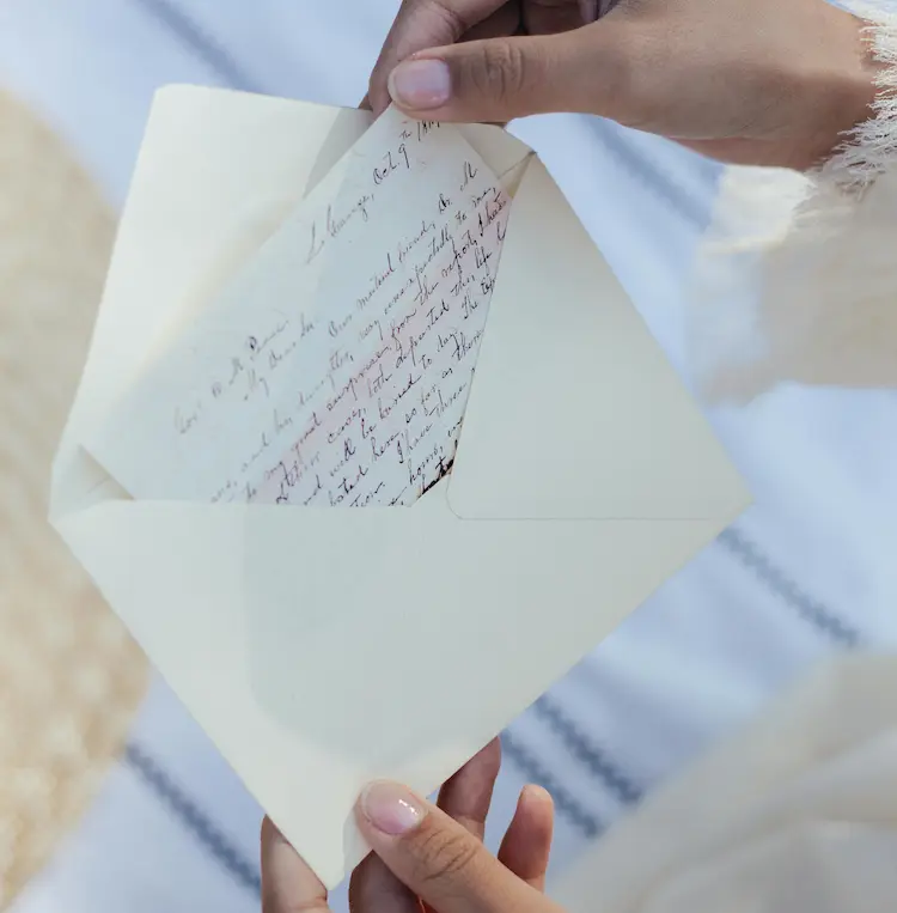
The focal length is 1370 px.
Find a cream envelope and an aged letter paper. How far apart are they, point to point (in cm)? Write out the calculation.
Cream envelope: at (386, 578), depth ≈ 37.6 cm
Aged letter paper: at (329, 342), depth ≈ 37.0 cm
Gap in the image plane ≈ 6.6 cm
Depth gap = 37.6 − 37.0 = 0.6 cm
Total distance = √(gap in the image plane² + depth gap²) = √(6.6² + 0.6²) = 6.6 cm
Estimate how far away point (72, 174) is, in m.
0.51
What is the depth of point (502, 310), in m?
0.39
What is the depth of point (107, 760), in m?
0.48
